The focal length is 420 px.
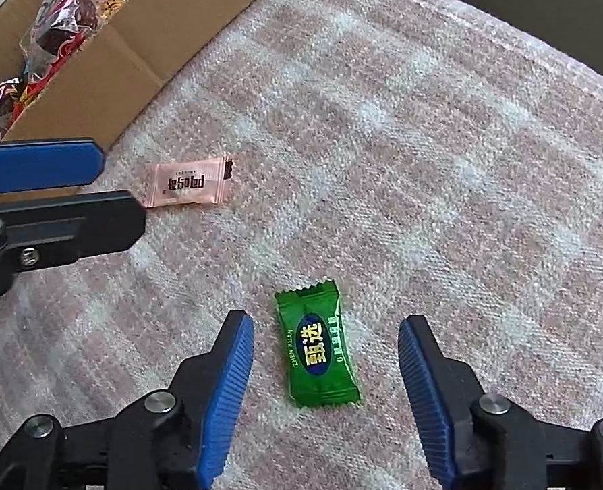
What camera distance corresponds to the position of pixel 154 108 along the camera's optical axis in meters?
0.212

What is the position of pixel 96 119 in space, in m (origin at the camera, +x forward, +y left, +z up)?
(0.188, 0.106, 0.062)

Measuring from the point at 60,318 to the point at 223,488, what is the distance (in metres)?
0.118

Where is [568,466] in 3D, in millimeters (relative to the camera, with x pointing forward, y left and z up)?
(61, -51, -45)

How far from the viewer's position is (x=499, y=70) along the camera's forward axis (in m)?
0.162

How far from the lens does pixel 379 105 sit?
6.83 inches

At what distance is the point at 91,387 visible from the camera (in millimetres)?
173

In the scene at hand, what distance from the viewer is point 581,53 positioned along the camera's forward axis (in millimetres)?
500

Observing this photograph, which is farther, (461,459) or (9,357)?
(9,357)

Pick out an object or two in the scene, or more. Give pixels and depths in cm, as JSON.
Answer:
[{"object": "cardboard box", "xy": [158, 29], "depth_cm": 17.8}, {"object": "green wrapped candy", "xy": [318, 353], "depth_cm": 14.7}, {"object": "pink wrapped candy", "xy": [193, 182], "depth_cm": 18.2}, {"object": "pink-and-white checked cloth", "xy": [522, 171], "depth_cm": 14.8}]

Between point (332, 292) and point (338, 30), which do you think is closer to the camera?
point (332, 292)

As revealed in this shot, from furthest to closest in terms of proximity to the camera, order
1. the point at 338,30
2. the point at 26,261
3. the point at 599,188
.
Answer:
the point at 338,30
the point at 599,188
the point at 26,261

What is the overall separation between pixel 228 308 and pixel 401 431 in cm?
8.4

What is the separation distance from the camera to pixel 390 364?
0.478ft

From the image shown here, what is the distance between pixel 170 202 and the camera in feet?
0.610

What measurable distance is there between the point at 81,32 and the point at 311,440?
19.7 centimetres

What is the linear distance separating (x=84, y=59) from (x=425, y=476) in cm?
22.3

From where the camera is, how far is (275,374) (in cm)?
15.6
